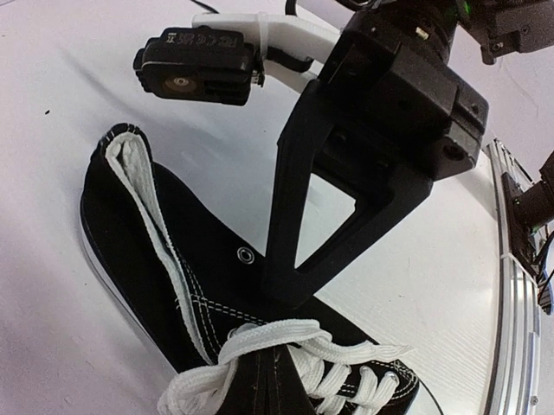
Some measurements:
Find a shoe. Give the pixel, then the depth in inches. <165, 259>, 5 inches
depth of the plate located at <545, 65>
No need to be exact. not in view
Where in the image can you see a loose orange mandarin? not in the image
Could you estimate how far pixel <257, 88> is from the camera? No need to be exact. ~11 inches
